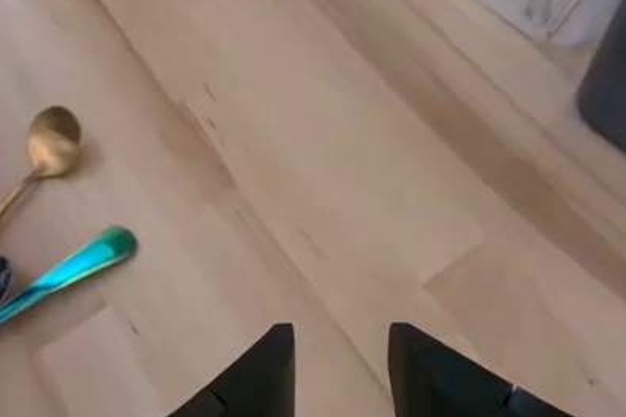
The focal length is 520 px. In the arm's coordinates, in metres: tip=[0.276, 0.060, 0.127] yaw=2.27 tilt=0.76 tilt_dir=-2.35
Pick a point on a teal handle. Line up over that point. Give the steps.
Teal handle: at (111, 248)
Spot straight below the gripper: (351, 411)
Offset right in the image ≈ -0.123 m
Offset up in the image ≈ 0.082 m
Image right, in the arm's axes = (cos(yaw), sin(yaw)) = (cos(2.27), sin(2.27)) = (-0.644, 0.765)
Image up, in the arm's axes = (-sin(yaw), cos(yaw)) = (-0.765, -0.644)
Move = offset right * image right + offset up * image up = -0.123 * (-0.644, 0.765) + 0.082 * (-0.765, -0.644) = (0.016, -0.147) m
Target = tip + move = (0.276, 0.060) + (0.016, -0.147) = (0.292, -0.087) m
Distance to move = sqrt(0.016^2 + (-0.147)^2) = 0.148 m
Lined up before moving (within 0.02 m)? 0.148 >= 0.02, so no
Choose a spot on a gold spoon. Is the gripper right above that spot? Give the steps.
Gold spoon: at (56, 130)
Spot straight below the gripper: (351, 411)
Offset right in the image ≈ -0.161 m
Offset up in the image ≈ 0.151 m
Image right, in the arm's axes = (cos(yaw), sin(yaw)) = (cos(2.27), sin(2.27)) = (-0.644, 0.765)
Image up, in the arm's axes = (-sin(yaw), cos(yaw)) = (-0.765, -0.644)
Move = offset right * image right + offset up * image up = -0.161 * (-0.644, 0.765) + 0.151 * (-0.765, -0.644) = (-0.012, -0.220) m
Target = tip + move = (0.276, 0.060) + (-0.012, -0.220) = (0.264, -0.160) m
Distance to move = sqrt((-0.012)^2 + (-0.220)^2) = 0.220 m
Lined up (within 0.02 m)? 0.220 >= 0.02, so no
